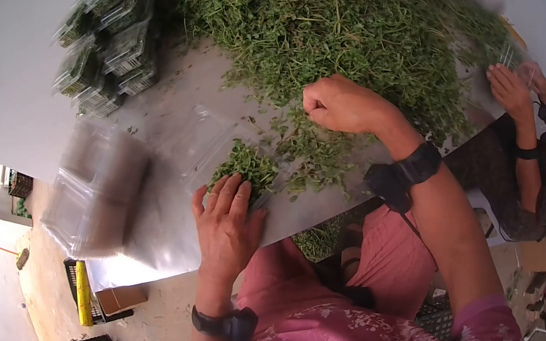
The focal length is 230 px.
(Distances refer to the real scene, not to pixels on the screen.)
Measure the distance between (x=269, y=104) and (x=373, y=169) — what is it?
235 mm

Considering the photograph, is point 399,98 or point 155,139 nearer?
point 399,98

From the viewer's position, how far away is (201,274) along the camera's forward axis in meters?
0.297

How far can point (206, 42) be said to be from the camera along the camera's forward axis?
500 mm

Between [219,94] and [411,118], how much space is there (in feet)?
1.219

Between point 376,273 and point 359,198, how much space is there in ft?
0.461

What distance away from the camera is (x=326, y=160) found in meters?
0.368

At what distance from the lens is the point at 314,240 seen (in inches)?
42.34

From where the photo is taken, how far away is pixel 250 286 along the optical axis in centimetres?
48.7

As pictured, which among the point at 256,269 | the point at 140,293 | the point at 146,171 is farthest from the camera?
the point at 140,293

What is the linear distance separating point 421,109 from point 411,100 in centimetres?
5.7

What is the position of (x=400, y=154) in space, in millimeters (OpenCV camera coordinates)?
(150, -18, 245)

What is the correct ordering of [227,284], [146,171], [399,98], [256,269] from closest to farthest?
[227,284]
[399,98]
[146,171]
[256,269]

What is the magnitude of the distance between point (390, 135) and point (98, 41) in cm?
67.4

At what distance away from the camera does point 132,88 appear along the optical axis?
0.458 meters

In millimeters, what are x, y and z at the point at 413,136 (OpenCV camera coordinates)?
(159, -37, 228)

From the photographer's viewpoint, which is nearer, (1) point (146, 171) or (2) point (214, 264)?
(2) point (214, 264)

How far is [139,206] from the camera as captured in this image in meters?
0.395

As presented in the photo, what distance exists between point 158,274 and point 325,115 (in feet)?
1.275

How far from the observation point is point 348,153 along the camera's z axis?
1.197 ft

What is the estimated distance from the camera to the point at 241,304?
470 millimetres

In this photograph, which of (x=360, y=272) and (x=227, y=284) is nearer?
(x=227, y=284)

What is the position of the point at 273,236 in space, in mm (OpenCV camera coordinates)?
(0, 103, 359)
